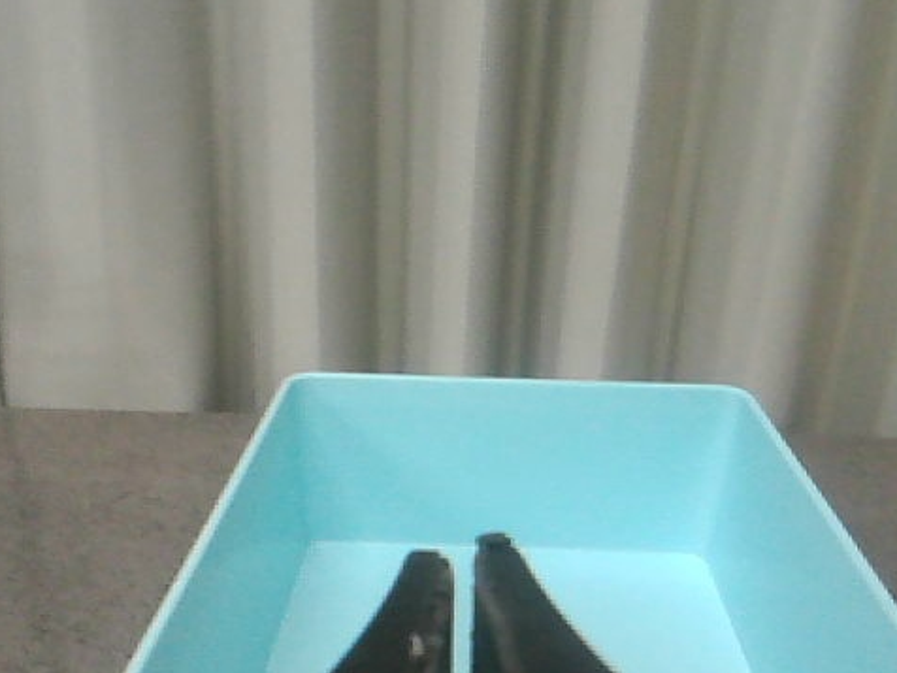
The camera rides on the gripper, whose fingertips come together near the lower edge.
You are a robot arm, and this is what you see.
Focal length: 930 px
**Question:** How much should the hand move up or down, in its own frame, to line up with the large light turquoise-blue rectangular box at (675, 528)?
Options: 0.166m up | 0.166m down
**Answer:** 0.166m down

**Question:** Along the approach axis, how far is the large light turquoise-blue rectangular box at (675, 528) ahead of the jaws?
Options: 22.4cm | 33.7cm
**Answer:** 33.7cm

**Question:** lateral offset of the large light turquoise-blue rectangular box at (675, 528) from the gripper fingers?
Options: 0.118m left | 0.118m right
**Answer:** 0.118m right

